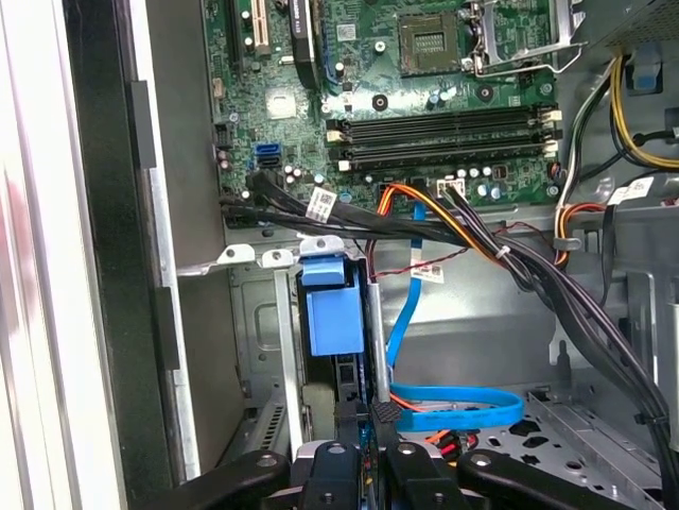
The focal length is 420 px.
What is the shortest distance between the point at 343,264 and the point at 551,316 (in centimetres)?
23.0

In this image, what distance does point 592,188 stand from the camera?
0.31m

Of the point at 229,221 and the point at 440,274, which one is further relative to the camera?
the point at 229,221

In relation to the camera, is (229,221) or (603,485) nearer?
(603,485)

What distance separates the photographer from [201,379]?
22.7cm

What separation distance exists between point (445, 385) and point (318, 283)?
21.1 cm

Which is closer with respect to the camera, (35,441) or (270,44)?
(270,44)

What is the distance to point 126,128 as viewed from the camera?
0.15m

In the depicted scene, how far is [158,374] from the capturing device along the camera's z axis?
15.5cm

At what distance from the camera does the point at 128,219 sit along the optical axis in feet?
0.49

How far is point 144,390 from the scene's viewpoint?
15.4cm

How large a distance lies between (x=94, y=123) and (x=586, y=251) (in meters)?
0.27

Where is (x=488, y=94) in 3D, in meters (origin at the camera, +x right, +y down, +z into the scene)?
(0.108, -0.118, 0.298)

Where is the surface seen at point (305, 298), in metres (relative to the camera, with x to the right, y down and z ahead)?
(-0.013, 0.015, 0.170)

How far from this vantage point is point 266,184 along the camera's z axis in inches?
9.94

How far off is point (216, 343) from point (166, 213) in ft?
0.44

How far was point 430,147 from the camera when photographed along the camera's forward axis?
11.50 inches
